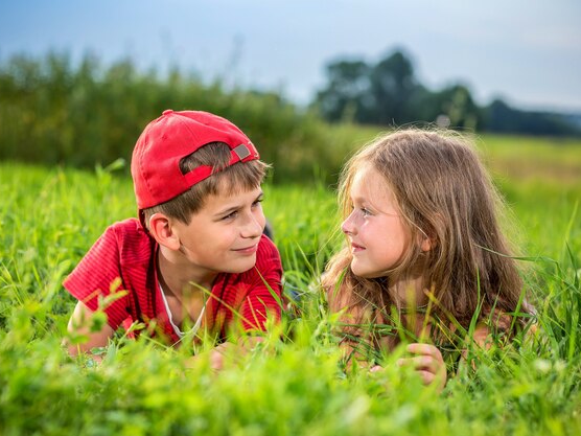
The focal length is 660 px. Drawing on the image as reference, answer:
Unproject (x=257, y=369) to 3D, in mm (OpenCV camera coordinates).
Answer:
(-85, 393, 1719)

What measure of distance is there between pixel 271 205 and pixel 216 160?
6.54 ft

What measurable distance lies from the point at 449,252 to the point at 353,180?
1.67 feet

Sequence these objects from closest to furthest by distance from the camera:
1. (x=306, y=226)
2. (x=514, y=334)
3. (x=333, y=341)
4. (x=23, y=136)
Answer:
1. (x=333, y=341)
2. (x=514, y=334)
3. (x=306, y=226)
4. (x=23, y=136)

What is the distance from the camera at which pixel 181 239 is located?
282 centimetres

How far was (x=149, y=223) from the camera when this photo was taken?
282cm

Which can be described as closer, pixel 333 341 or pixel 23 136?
pixel 333 341

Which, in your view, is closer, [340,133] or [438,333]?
[438,333]

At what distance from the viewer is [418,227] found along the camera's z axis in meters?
2.71

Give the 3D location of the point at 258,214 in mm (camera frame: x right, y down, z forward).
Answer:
(-136, -13, 2839)

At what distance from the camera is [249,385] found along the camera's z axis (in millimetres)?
1776

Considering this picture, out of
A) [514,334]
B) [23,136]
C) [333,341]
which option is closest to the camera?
[333,341]

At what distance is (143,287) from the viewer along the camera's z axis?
298 centimetres

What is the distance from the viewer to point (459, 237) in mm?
2736

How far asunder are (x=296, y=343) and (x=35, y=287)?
1.70 m

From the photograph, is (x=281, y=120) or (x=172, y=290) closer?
(x=172, y=290)

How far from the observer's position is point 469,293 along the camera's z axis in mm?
2790

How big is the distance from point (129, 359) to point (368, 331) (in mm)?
989

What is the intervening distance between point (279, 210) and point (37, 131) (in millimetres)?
6888

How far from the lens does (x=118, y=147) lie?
32.9 ft

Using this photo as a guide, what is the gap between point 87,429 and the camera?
60.7 inches

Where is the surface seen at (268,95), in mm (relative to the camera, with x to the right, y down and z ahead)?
(-368, -2002, 10854)

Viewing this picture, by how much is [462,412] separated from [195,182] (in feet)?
4.46
